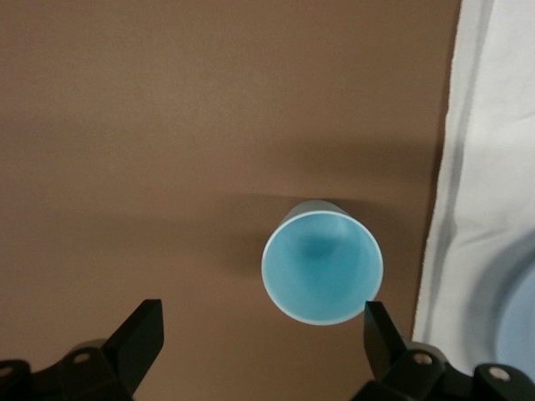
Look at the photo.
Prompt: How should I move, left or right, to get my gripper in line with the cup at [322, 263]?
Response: Right.

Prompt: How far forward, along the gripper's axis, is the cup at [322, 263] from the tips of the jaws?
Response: 13.2 centimeters.

